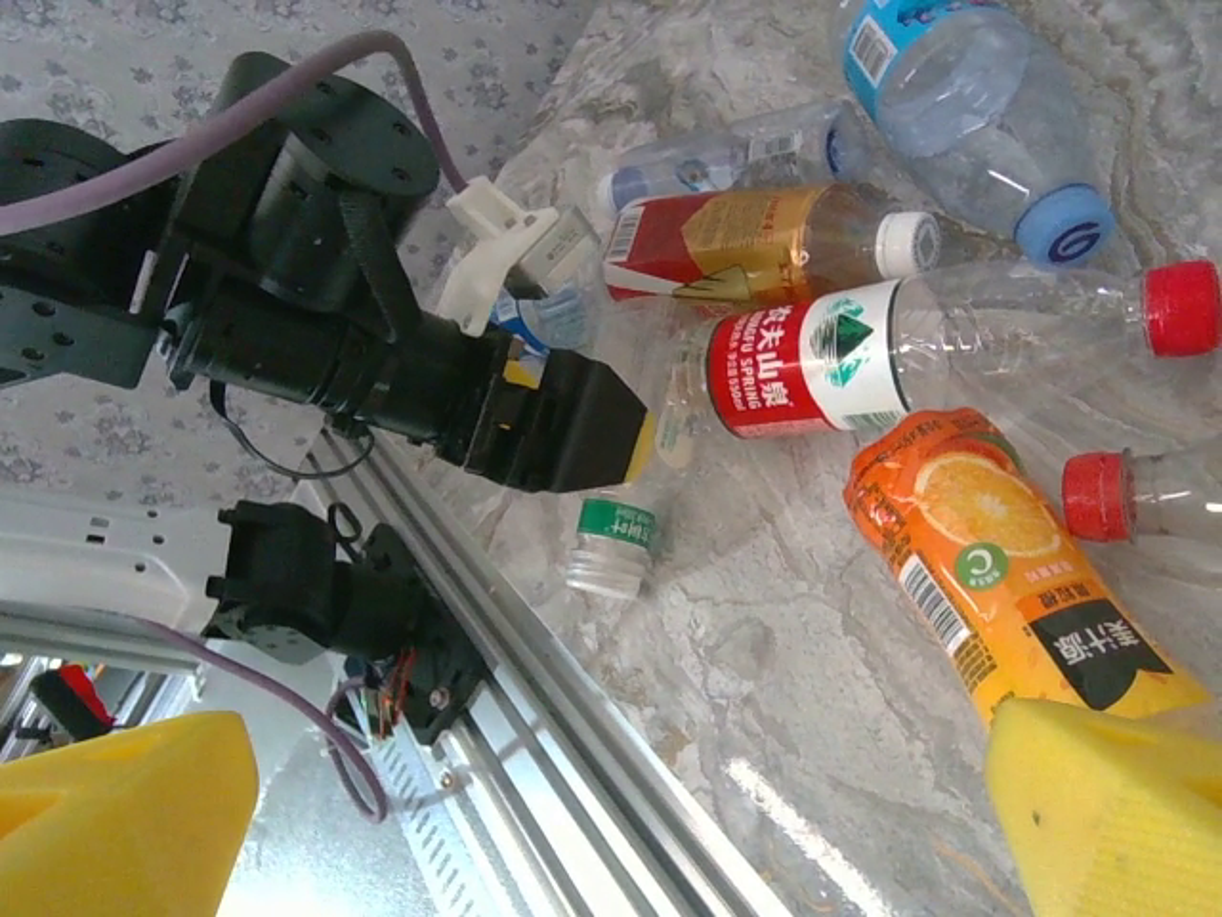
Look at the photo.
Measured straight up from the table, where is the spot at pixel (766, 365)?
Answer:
Its height is 2.4 in.
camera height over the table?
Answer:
It's 12.4 in up.
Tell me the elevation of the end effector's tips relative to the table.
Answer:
The tips are 9.5 in up.
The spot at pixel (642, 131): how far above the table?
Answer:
Its height is 0.0 in.
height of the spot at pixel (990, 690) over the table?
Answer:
It's 2.2 in up.
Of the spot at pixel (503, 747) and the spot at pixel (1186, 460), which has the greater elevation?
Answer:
It's the spot at pixel (1186, 460).
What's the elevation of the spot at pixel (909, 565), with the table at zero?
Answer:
It's 2.2 in up.
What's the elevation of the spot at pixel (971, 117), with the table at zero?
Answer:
It's 2.0 in up.
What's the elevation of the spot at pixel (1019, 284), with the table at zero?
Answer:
It's 1.6 in up.
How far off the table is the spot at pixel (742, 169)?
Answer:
It's 2.0 in up.
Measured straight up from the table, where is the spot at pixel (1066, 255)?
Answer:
Its height is 1.2 in.
